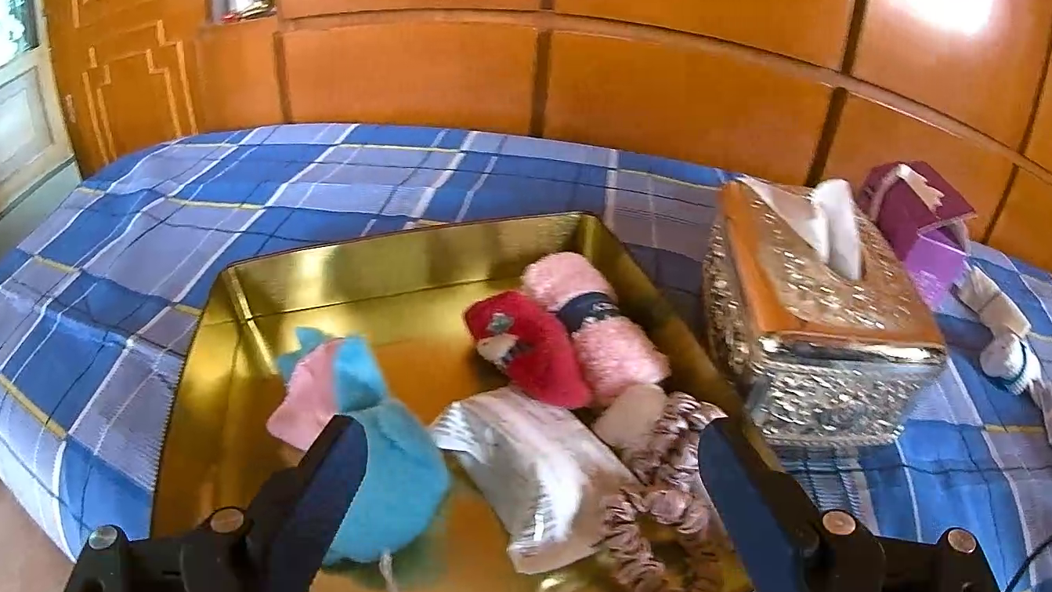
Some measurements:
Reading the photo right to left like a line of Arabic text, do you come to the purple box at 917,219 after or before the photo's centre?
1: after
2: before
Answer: 2: before
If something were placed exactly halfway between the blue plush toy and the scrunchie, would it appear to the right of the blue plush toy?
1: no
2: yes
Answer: 2: yes
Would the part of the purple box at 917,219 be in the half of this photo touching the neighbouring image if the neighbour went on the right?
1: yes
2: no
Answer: 1: yes
